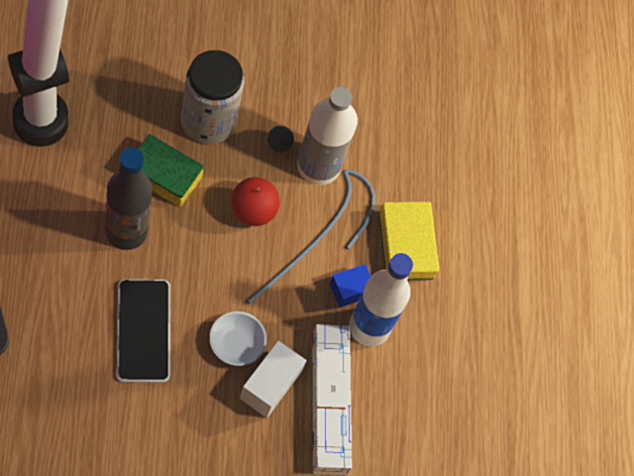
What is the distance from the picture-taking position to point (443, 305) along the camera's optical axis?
2.165m

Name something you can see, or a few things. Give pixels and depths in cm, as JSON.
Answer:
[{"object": "sponge", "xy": [410, 236], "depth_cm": 216.3}, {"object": "bottle", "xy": [128, 202], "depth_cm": 199.4}]

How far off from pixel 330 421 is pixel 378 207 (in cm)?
35.1

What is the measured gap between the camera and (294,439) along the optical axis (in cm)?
205.4

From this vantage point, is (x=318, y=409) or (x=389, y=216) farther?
(x=389, y=216)

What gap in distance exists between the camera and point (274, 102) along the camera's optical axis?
7.407ft

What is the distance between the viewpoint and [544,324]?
2.176 metres

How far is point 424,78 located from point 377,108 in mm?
93

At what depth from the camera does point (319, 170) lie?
217.0 centimetres

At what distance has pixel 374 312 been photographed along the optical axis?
6.610 feet

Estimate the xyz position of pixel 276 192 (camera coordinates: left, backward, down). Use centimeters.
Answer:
(5.7, -214.2, -6.4)

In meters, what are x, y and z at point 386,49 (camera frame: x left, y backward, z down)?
(-0.107, -2.324, -0.290)

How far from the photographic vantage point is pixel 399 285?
195.4 cm

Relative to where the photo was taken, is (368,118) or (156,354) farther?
(368,118)

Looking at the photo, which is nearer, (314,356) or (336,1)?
(314,356)

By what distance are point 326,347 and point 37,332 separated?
39.5 centimetres

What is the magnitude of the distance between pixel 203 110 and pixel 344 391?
438 millimetres

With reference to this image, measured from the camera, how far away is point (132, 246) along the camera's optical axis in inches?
83.47
